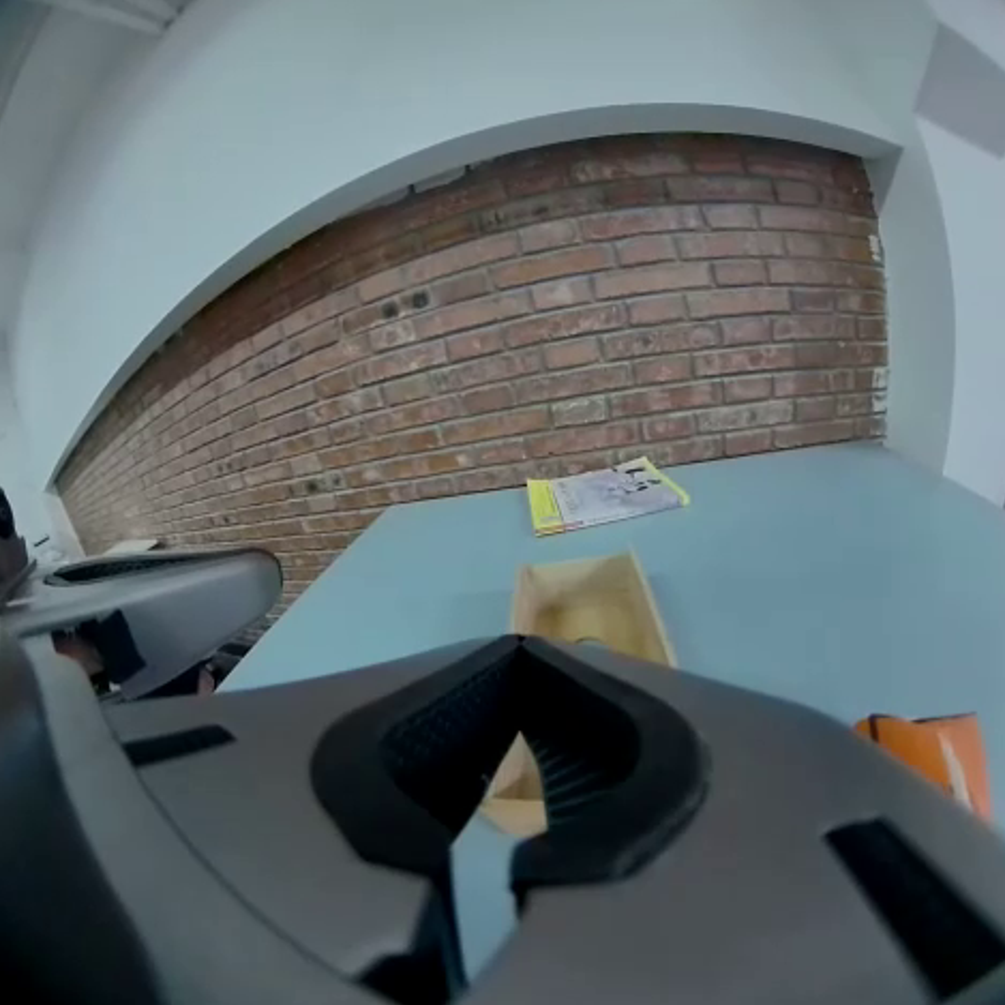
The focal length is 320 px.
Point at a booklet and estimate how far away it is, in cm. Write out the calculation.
Position in the image: (633, 489)
Opposite edges: (530, 509), (672, 480)
Apparent size = √((672 − 530)² + (509 − 480)²) = 145 px
Real size ≈ 26.7 cm
Distance = focal length × real size ÷ apparent size = 320 × 26.7 ÷ 145 = 58.9 cm
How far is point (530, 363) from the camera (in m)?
0.628
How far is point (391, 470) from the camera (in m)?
0.756
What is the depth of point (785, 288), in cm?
49.9
